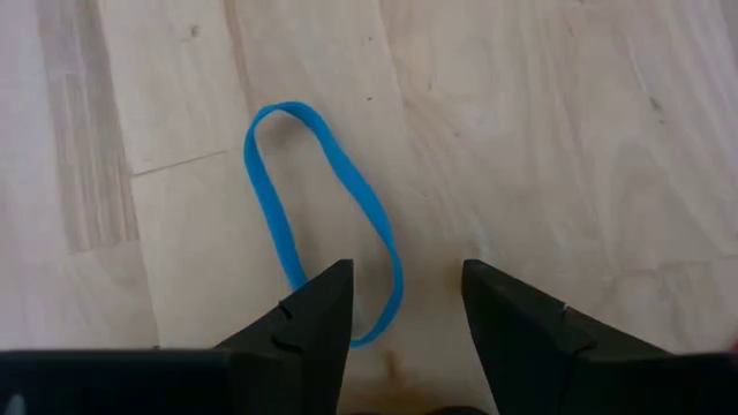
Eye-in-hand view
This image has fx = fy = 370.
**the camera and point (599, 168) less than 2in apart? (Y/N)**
N.

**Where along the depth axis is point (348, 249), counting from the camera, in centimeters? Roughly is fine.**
Approx. 11cm.

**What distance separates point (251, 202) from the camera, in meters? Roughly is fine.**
Approx. 0.11m.

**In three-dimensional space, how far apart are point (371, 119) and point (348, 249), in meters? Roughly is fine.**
Approx. 0.04m.

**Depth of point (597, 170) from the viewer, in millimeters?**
Approx. 102mm.

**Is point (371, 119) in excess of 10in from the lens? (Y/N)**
N.

